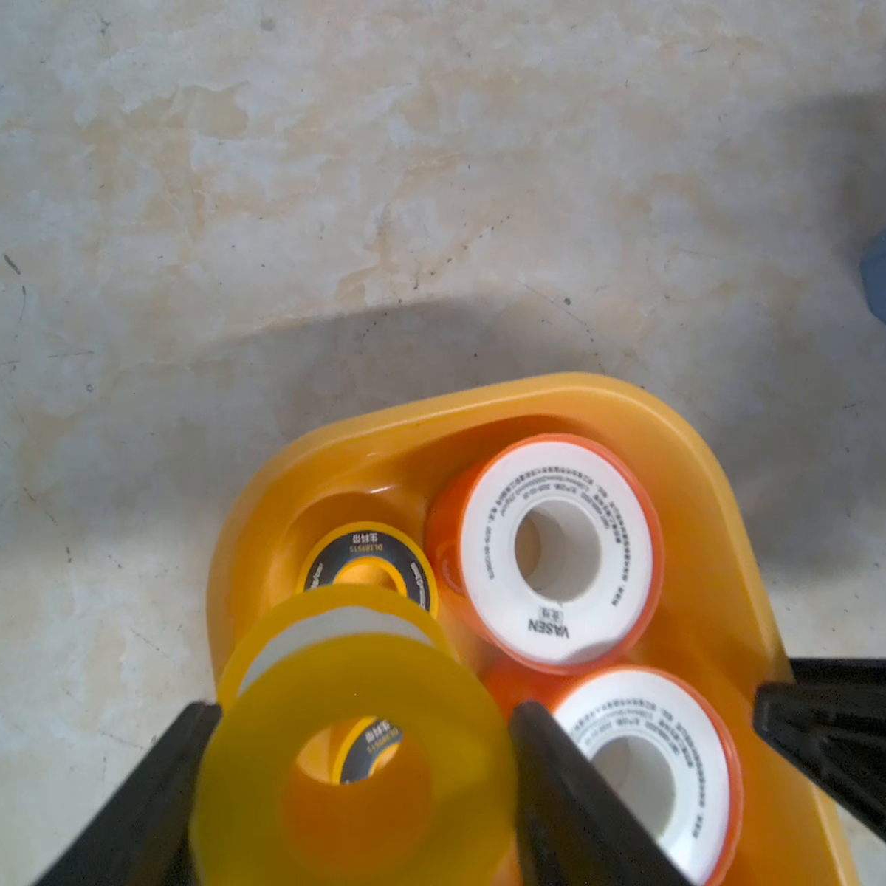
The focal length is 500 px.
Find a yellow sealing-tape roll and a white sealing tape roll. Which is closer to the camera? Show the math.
Yellow sealing-tape roll: pixel (348, 653), depth ≈ 7.9 cm
White sealing tape roll: pixel (540, 530), depth ≈ 18.9 cm
Compare the depths: 7.9 < 18.9
Answer: yellow sealing-tape roll
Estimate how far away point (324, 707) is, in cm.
7.8
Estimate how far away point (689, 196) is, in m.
0.250
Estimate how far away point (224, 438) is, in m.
0.214
